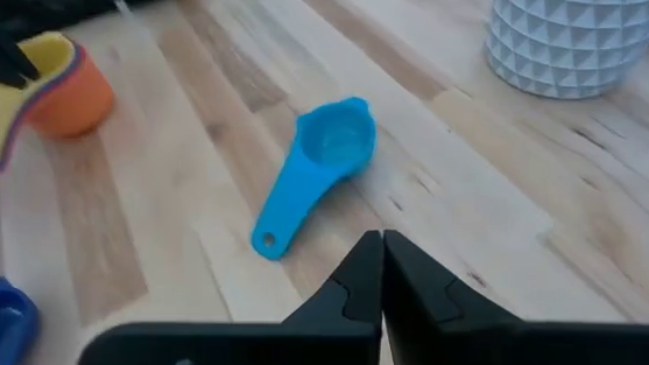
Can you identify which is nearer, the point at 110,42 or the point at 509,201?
the point at 509,201

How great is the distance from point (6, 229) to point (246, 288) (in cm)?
21.5

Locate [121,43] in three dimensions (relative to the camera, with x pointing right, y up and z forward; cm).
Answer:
(-23.8, 16.4, 45.6)

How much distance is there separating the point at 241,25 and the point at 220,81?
0.325 ft

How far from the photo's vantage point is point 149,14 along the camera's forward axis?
488 millimetres

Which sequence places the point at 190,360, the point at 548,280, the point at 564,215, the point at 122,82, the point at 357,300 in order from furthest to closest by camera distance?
the point at 122,82 > the point at 564,215 > the point at 548,280 > the point at 357,300 > the point at 190,360

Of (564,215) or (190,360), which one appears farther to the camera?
(564,215)

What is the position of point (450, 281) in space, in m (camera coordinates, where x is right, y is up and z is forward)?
(0.025, -0.019, 0.072)

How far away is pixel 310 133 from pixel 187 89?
0.553ft

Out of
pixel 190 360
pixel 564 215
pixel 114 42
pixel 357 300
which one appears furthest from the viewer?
pixel 114 42

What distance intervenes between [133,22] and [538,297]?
20.71 inches

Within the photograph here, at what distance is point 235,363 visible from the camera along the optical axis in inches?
1.34

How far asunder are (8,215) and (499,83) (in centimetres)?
43.8

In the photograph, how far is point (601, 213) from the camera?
0.250 meters

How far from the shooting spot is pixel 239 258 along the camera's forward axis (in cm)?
27.1

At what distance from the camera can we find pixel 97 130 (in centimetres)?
37.2

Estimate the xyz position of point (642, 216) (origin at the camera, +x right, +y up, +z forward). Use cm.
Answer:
(22.0, -2.3, 24.5)

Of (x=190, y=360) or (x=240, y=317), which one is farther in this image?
(x=240, y=317)

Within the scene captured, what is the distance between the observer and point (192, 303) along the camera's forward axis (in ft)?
0.840

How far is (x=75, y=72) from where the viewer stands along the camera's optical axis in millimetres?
333

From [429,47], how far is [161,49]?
300 mm

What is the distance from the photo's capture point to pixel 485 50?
364 millimetres

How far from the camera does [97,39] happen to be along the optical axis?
18.49 inches
